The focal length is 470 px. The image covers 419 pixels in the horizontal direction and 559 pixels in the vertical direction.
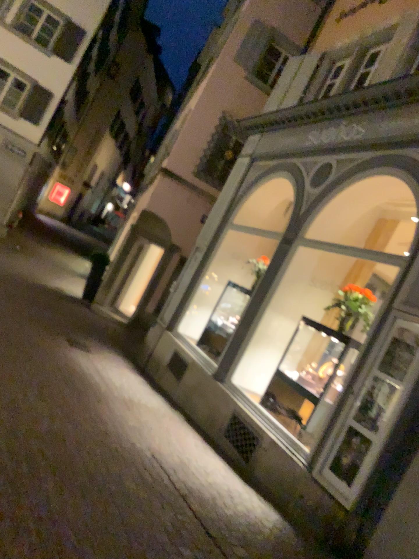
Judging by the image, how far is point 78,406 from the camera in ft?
14.7

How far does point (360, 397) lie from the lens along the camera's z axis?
3965mm

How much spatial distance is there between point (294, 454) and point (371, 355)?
1.18 m

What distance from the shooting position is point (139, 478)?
11.4ft

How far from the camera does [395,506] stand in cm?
342

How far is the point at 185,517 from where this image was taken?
3.18 meters

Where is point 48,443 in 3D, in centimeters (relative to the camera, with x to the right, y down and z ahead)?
(-114, 120, 333)

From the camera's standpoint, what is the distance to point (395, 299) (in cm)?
408

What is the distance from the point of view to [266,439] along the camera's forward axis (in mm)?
4730

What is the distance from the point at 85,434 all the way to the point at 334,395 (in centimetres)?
233

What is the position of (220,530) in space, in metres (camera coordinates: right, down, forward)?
(0.08, 1.75, 3.20)

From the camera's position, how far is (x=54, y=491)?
2701mm

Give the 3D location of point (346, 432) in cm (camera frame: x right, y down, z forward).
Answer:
(116, 134, 396)

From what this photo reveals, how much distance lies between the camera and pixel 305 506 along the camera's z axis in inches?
153
